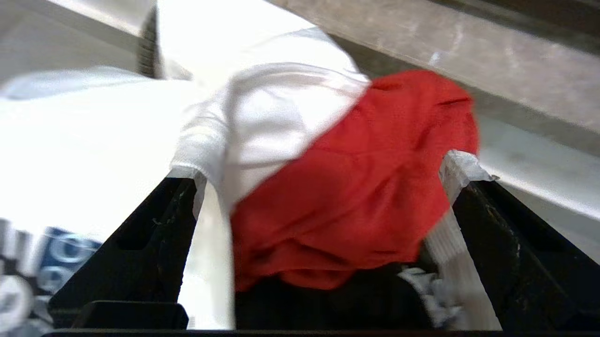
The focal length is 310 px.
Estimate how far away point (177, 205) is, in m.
0.087
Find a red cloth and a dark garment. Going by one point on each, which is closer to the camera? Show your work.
Red cloth: at (338, 216), depth ≈ 17.5 cm
Dark garment: at (376, 303), depth ≈ 21.8 cm
Compare the depths: 17.5 < 21.8
Answer: red cloth
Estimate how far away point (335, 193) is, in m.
0.175
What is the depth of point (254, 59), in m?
0.194
